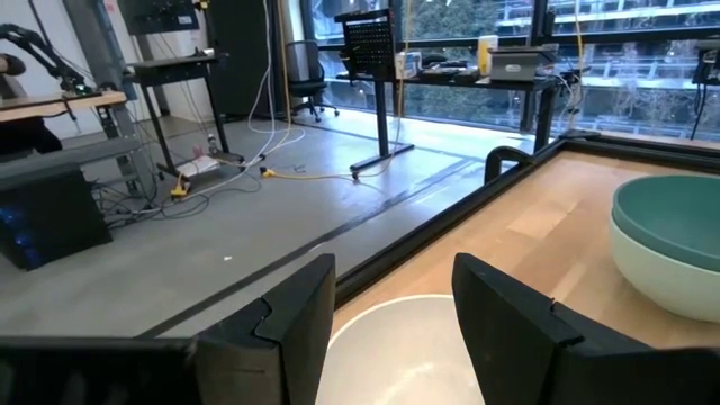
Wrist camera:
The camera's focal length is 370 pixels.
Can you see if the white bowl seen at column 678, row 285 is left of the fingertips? No
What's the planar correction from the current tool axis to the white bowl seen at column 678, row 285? To center the white bowl seen at column 678, row 285 on the tool axis, the gripper moves 0.246 m to the right and 0.105 m down.
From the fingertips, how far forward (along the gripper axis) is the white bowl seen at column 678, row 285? Moving straight along its axis, the tool tip reaches the level of the white bowl seen at column 678, row 285 after 0.158 m.
